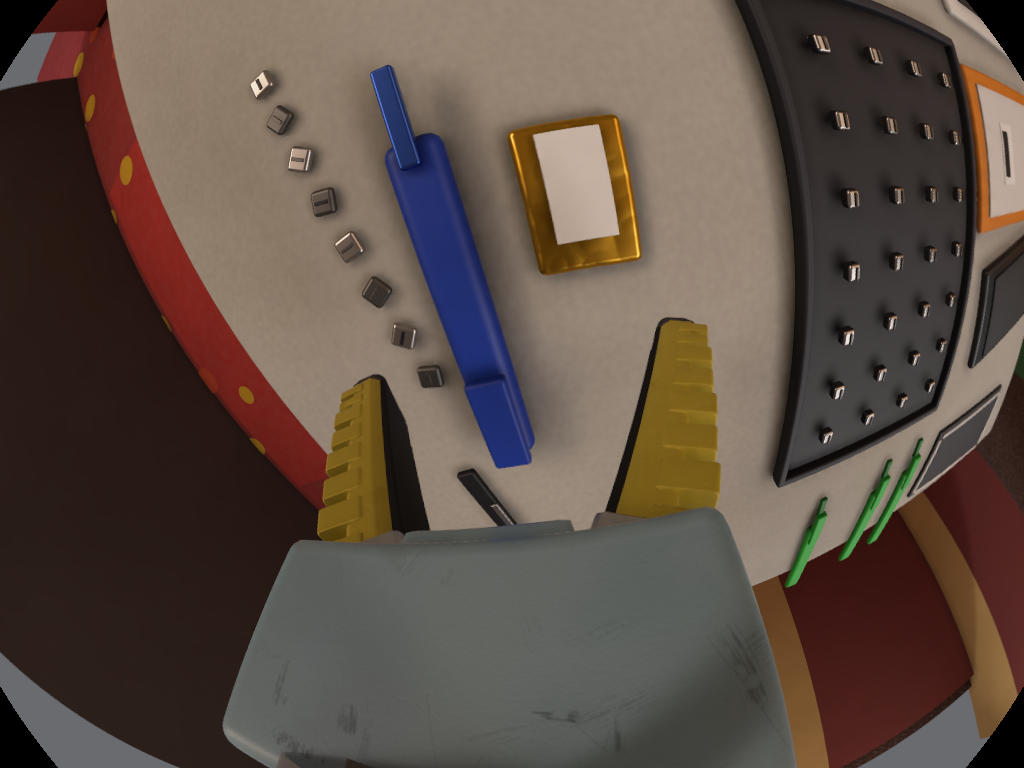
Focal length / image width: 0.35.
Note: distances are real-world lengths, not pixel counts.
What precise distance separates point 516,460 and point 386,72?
0.672 feet

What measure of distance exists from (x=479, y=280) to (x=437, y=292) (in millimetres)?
20

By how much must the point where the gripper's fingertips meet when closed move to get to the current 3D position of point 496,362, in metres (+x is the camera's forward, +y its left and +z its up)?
(0.037, 0.011, 0.008)

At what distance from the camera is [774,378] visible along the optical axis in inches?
7.39

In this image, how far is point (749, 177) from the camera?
0.420ft

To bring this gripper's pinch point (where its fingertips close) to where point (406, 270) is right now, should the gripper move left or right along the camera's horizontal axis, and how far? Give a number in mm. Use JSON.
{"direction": "left", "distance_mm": 56}

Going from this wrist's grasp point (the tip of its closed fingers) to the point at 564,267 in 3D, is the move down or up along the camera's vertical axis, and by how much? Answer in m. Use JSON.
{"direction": "up", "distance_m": 0.050}

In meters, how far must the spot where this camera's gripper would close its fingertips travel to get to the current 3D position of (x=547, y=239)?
0.06

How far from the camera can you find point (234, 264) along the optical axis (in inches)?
6.50

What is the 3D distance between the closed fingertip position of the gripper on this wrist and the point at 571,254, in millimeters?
61

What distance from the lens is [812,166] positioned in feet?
0.37

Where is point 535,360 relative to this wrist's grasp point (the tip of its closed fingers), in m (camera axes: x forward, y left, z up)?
(0.052, -0.009, 0.010)

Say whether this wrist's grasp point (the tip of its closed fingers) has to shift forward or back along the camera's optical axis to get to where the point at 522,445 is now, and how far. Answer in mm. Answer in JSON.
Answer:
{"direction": "forward", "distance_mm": 55}

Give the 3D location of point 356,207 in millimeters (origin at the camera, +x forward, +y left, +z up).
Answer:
(150, 76, 87)

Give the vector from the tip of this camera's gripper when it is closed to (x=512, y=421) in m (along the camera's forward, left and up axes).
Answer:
(0.046, 0.003, -0.022)

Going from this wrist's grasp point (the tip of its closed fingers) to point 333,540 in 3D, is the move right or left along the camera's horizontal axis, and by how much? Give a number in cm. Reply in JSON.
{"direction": "left", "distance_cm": 4.7}

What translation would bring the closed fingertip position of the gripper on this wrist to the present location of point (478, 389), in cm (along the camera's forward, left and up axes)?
(3.6, 2.0, -0.6)

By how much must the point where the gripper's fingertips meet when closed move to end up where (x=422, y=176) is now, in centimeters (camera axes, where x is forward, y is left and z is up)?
(-1.1, 4.1, 8.4)

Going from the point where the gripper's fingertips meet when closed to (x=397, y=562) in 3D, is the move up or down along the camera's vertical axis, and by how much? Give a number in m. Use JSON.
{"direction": "down", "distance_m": 0.031}
